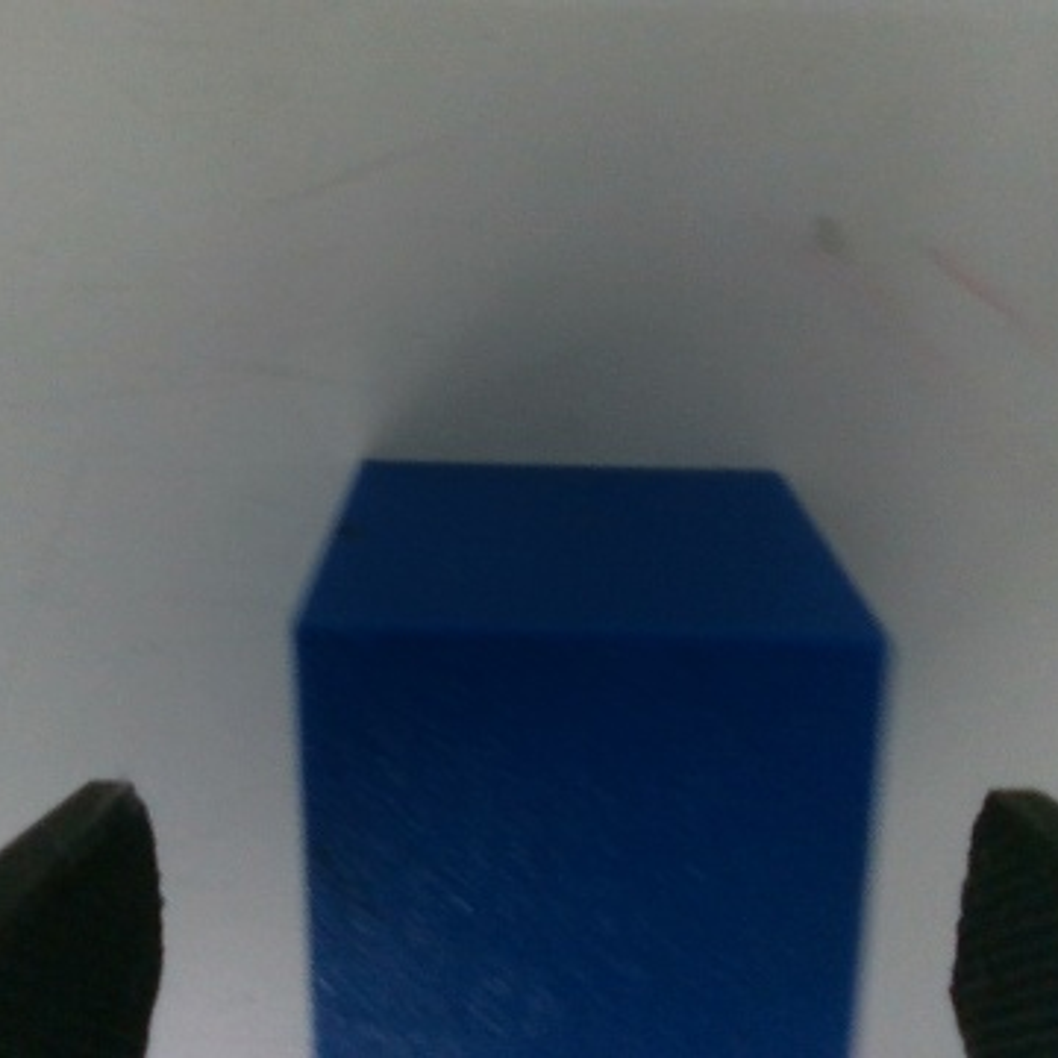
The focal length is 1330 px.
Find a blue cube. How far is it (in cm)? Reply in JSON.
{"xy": [589, 645], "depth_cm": 12.1}
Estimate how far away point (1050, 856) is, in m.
0.101
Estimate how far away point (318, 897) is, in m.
0.131
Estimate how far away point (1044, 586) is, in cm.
16.8
